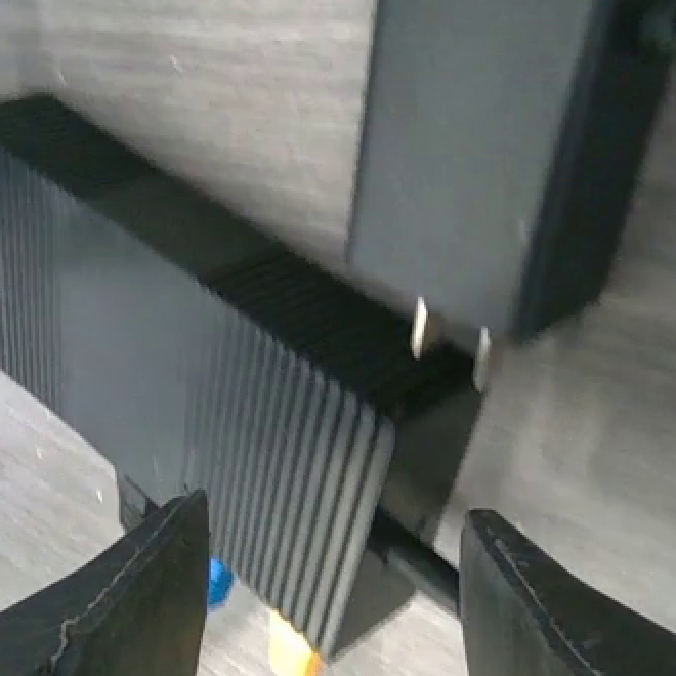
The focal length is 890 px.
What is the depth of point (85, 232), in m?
0.184
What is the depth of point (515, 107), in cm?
11.0
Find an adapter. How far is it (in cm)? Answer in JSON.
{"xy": [515, 87], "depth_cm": 10.9}
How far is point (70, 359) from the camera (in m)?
0.207
